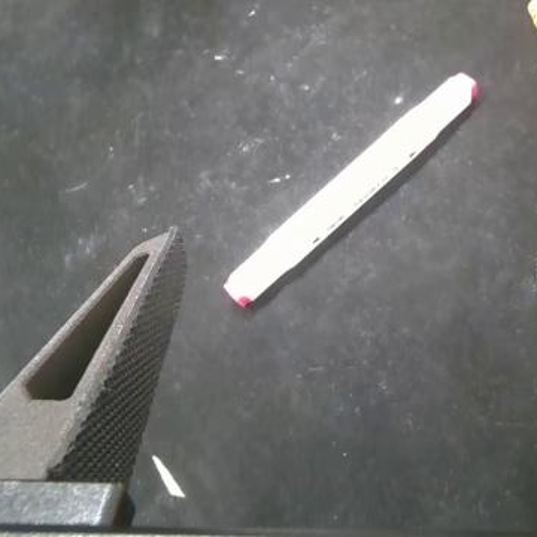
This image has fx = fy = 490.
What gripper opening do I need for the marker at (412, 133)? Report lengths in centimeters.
1.8
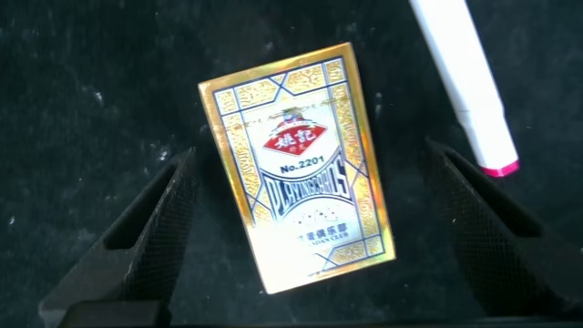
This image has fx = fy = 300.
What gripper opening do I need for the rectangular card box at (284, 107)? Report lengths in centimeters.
6.0
